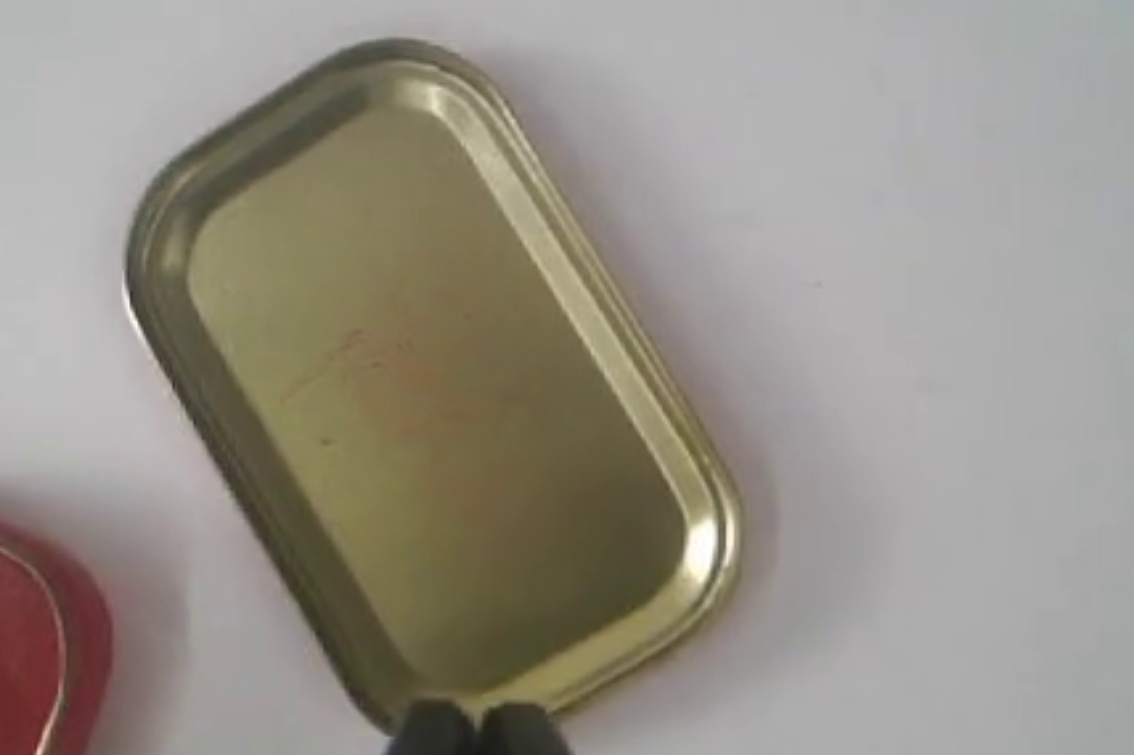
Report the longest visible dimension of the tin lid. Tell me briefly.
It's 5.6 inches long.
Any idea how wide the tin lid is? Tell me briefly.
I'd say 3.5 inches.
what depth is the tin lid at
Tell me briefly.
10.7 inches, roughly.
